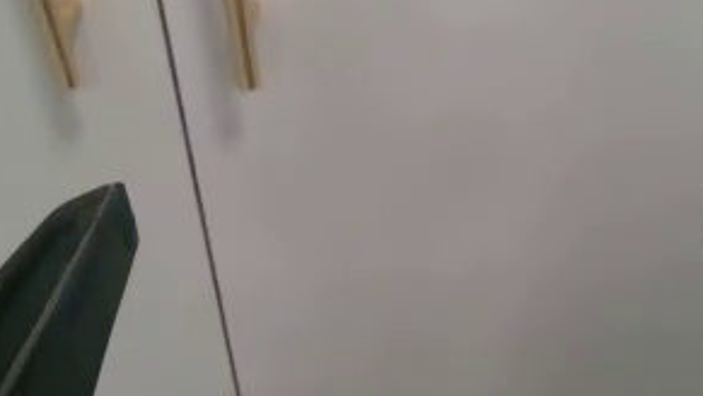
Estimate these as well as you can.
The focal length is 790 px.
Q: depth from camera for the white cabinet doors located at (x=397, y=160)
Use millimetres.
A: 401
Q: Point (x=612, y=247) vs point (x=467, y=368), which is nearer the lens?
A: point (x=612, y=247)
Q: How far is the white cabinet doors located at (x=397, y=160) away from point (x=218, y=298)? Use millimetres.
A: 147
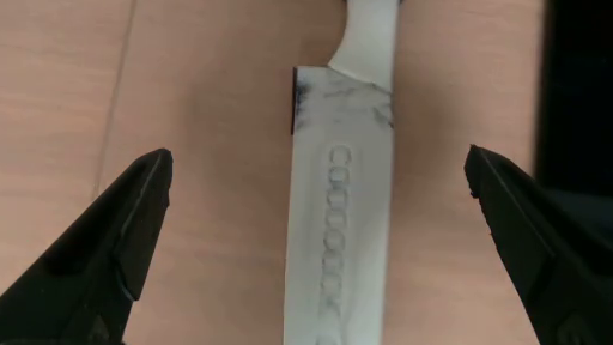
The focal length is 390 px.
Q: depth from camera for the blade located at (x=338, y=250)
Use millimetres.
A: 180
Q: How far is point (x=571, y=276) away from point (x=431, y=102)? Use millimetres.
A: 130
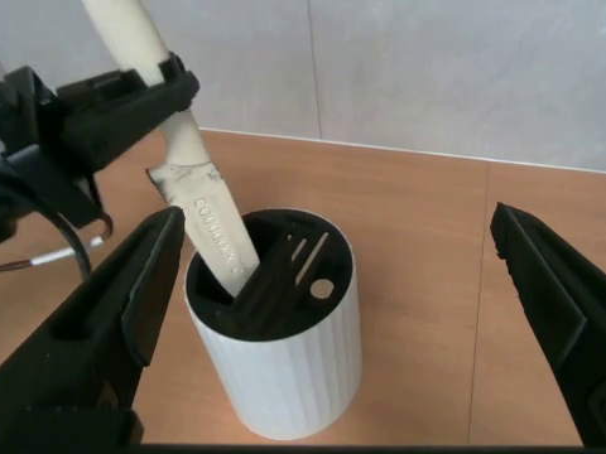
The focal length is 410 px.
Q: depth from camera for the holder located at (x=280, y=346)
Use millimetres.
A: 325
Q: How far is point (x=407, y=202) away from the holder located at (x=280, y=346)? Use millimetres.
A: 446
